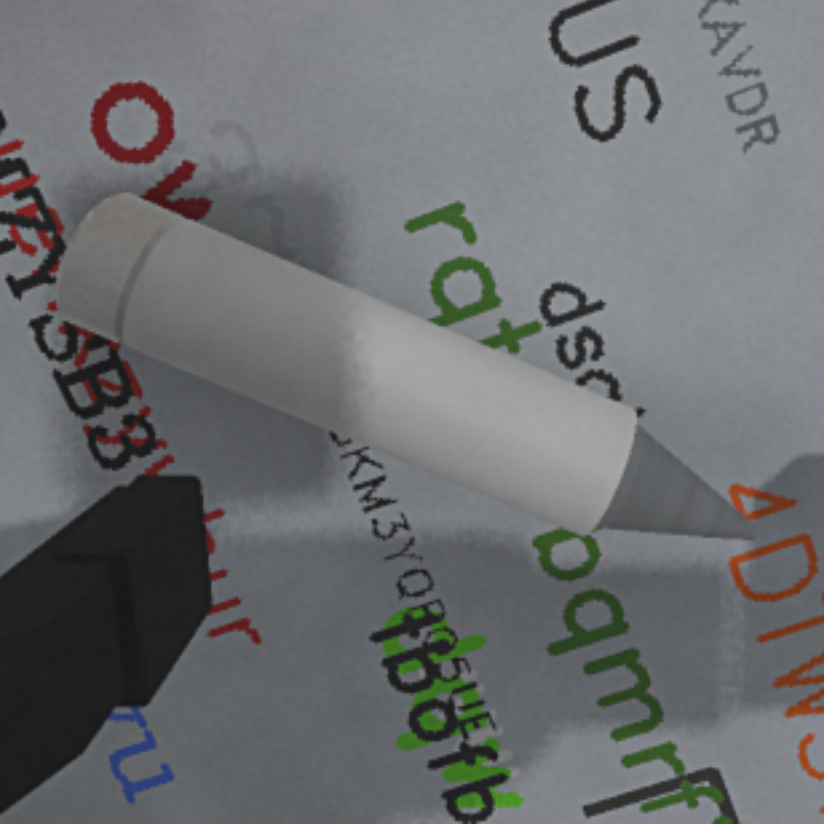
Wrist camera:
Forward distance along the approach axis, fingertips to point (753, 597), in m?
~0.017 metres
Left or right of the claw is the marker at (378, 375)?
Left
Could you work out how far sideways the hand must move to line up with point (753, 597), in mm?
Right by 29 millimetres
